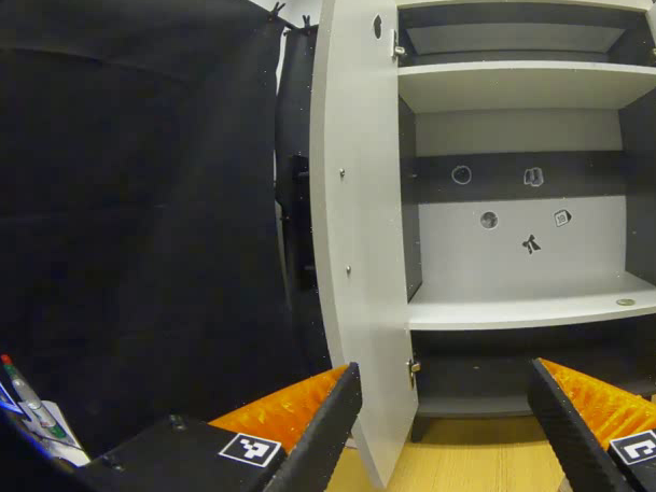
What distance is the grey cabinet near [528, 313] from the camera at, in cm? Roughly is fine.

47

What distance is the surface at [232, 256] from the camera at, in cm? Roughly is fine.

104

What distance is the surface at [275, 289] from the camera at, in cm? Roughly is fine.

119

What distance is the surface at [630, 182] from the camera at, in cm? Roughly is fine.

50

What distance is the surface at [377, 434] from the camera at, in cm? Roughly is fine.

35

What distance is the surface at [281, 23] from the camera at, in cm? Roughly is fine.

106

